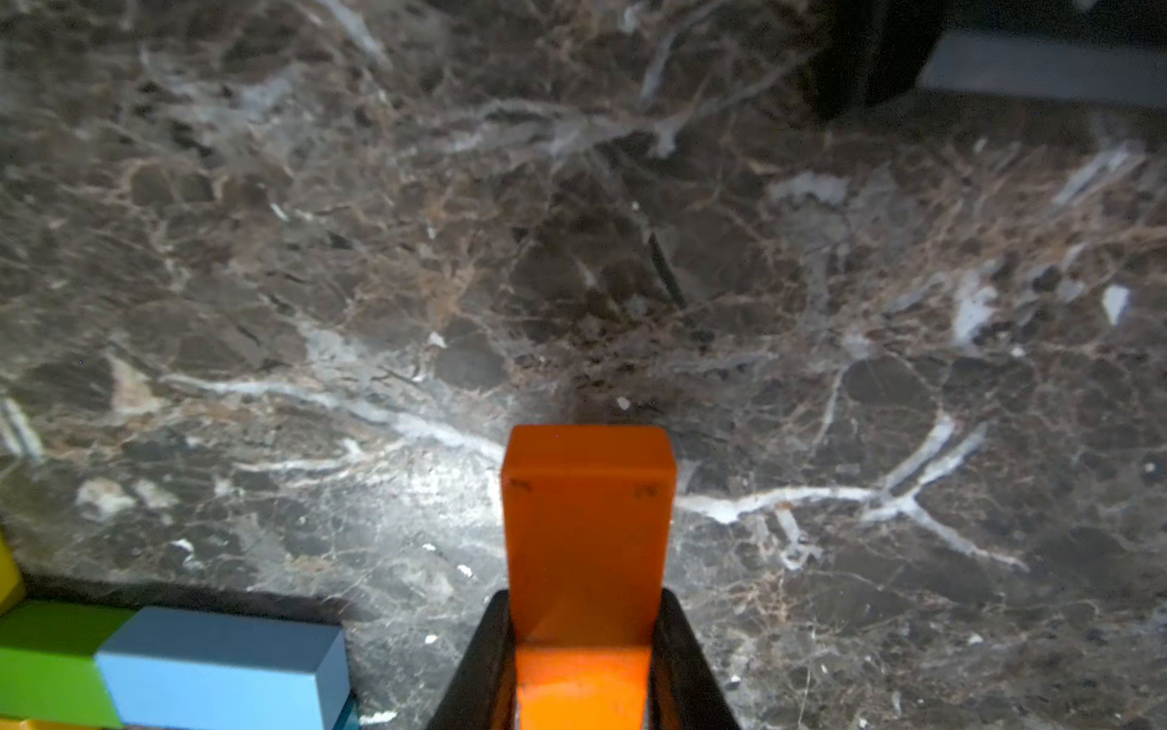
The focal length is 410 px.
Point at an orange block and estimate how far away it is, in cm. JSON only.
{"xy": [589, 480], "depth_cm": 6.7}
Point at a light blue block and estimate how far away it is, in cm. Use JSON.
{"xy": [196, 670], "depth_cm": 11.4}
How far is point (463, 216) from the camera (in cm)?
8.6
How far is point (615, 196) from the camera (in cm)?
8.5
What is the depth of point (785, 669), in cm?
13.0
